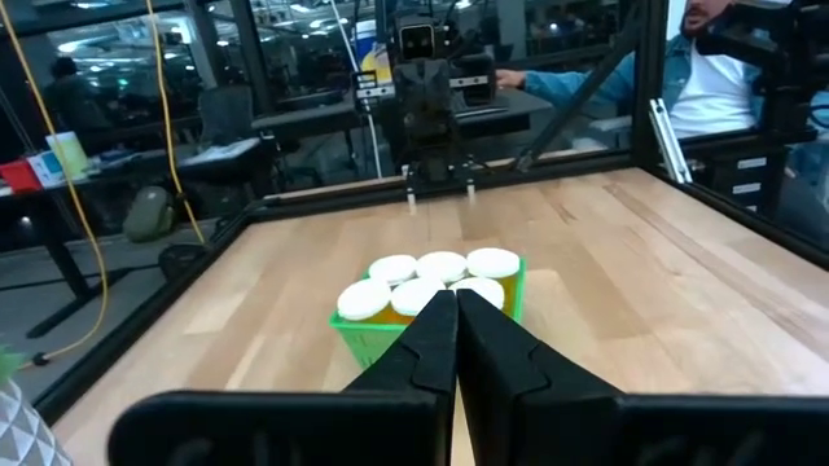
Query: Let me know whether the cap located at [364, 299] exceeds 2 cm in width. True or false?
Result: true
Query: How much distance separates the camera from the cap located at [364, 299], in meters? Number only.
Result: 0.341
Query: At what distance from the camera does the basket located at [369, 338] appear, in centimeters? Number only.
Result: 32.7
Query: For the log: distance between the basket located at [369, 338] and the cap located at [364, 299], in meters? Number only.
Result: 0.032
